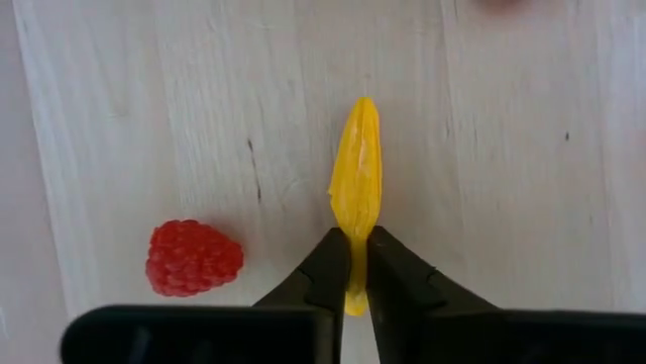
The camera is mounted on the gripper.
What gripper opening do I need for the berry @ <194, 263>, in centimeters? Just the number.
2.4
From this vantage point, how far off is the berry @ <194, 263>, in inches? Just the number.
3.5
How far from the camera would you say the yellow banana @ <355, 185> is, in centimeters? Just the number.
9.3
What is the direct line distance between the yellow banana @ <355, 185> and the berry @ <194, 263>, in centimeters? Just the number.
4.9
